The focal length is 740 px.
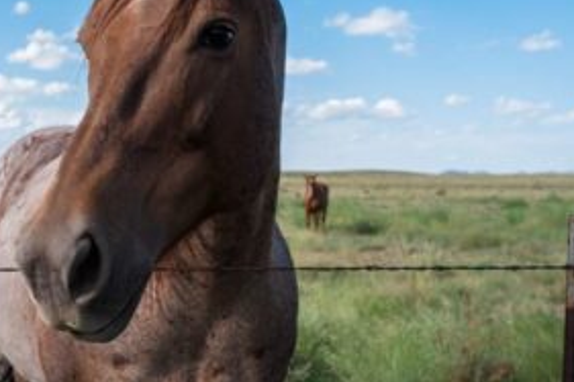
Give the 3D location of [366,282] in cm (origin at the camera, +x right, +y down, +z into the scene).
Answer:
(105, 125, 1046)

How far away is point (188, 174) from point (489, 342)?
18.6ft

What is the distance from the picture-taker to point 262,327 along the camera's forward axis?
2.16 meters

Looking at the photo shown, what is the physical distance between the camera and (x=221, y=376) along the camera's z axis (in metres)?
2.10

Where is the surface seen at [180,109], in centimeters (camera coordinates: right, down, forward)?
(-23, -18, 161)

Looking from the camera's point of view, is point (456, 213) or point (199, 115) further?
point (456, 213)

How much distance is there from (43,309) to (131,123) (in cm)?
43

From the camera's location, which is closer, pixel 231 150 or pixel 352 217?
pixel 231 150

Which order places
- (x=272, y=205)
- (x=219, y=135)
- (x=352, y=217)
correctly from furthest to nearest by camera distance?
(x=352, y=217) > (x=272, y=205) > (x=219, y=135)

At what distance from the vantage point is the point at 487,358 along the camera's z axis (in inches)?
251

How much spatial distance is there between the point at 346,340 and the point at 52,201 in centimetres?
605

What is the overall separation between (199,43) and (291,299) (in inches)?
40.7

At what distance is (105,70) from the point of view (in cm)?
161

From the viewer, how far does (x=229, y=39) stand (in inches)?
66.9

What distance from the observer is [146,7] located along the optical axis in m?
1.62

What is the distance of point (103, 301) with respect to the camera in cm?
142

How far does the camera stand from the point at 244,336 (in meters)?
2.12

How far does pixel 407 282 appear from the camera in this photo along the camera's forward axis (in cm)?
1039

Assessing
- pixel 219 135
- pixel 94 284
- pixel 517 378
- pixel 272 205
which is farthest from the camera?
pixel 517 378

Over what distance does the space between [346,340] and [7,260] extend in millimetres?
4615

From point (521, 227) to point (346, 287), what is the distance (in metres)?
12.7

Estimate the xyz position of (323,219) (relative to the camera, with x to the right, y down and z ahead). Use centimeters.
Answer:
(99, 80, 2146)

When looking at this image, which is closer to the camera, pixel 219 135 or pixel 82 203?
pixel 82 203
